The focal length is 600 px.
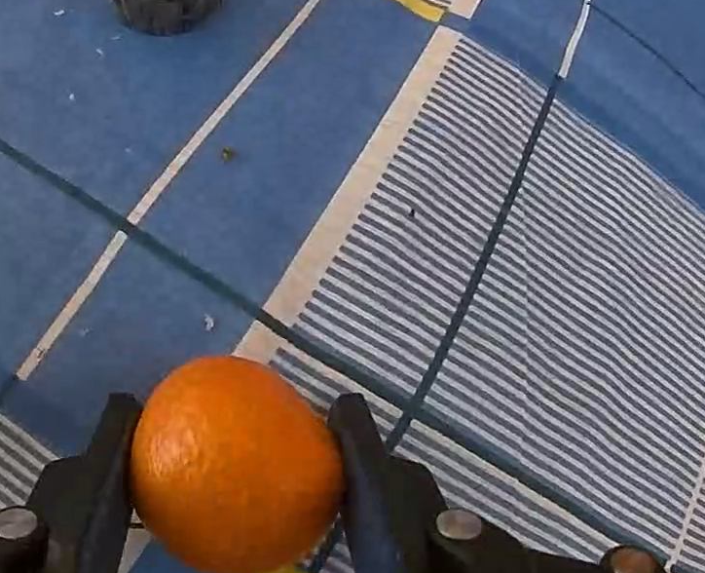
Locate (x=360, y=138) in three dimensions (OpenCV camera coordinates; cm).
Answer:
(0.3, -3.8, 15.1)

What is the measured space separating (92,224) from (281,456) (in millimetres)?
73

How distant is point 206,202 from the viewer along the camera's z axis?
13.7 centimetres

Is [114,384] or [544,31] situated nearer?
[114,384]

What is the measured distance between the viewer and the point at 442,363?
0.14 m

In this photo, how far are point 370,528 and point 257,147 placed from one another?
9.5cm

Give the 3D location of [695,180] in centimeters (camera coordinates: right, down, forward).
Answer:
(11.8, -3.3, 17.7)

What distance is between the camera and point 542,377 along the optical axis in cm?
14.4

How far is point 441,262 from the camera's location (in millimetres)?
146

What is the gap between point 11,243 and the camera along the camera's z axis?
0.401ft

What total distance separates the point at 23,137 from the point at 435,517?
127 millimetres

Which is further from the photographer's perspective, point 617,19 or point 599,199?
point 617,19

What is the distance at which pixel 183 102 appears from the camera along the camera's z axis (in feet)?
0.47

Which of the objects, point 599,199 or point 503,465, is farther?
point 599,199

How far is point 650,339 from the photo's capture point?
15.6cm

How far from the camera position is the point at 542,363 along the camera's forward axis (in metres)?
0.14

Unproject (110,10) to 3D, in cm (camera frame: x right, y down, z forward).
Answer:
(-6.6, -7.8, 14.6)

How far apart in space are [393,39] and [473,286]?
7.5 centimetres

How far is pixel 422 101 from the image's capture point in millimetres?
159

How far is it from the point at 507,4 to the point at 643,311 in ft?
0.34

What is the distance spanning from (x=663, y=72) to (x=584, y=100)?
0.05 m

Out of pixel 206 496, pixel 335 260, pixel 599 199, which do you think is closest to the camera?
pixel 206 496

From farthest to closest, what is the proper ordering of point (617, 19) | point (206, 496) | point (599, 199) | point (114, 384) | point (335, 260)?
point (617, 19) → point (599, 199) → point (335, 260) → point (114, 384) → point (206, 496)
